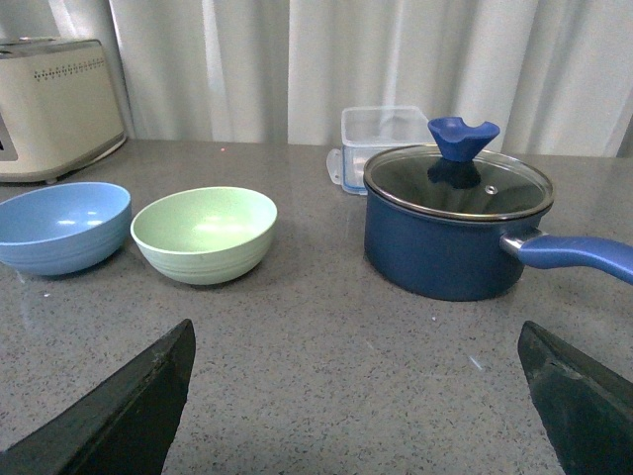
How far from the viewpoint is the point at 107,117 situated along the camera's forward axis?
2.269 feet

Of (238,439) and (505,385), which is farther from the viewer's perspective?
(505,385)

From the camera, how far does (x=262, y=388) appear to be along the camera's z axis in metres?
0.271

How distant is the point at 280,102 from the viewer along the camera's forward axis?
2.429 feet

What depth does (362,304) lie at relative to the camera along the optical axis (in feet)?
1.142

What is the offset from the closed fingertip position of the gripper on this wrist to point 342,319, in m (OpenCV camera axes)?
(0.014, 0.042, 0.231)

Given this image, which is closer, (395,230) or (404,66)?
(395,230)

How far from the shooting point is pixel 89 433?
62 mm

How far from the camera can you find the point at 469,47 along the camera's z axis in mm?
647

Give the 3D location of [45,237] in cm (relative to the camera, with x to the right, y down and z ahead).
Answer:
(-29.3, -0.5, 42.3)

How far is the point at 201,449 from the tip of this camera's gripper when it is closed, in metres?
0.184

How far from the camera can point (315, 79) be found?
0.691 meters

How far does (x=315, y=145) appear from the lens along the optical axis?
2.417 ft

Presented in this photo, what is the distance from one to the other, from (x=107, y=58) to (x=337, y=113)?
1.378 feet

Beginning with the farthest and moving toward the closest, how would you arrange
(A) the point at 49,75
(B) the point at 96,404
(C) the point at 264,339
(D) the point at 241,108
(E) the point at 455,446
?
1. (D) the point at 241,108
2. (A) the point at 49,75
3. (C) the point at 264,339
4. (E) the point at 455,446
5. (B) the point at 96,404

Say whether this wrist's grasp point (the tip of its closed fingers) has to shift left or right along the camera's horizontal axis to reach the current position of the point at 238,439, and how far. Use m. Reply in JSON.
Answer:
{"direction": "left", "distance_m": 0.055}

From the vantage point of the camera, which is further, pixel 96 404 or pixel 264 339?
pixel 264 339

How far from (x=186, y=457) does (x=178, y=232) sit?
238 mm

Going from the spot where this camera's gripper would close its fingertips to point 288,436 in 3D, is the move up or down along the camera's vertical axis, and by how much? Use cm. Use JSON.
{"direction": "down", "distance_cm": 9.7}

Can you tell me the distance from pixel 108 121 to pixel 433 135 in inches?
23.57

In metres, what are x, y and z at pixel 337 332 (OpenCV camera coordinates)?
(0.017, 0.073, 0.317)

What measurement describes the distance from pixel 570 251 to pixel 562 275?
14.4cm

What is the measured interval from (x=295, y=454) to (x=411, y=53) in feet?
2.046

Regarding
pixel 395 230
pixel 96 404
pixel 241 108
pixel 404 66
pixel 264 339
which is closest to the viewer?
pixel 96 404

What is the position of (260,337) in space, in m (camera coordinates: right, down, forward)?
(-0.045, 0.076, 0.313)

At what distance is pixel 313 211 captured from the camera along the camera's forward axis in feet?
1.667

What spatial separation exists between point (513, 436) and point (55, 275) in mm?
414
